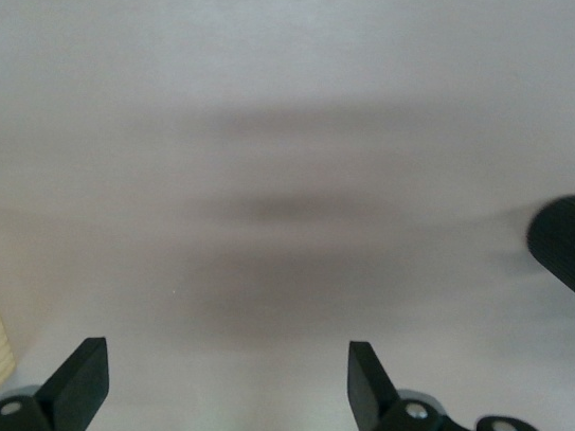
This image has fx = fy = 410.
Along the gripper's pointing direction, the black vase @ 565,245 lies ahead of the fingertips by 25cm.
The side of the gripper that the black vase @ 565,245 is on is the right.
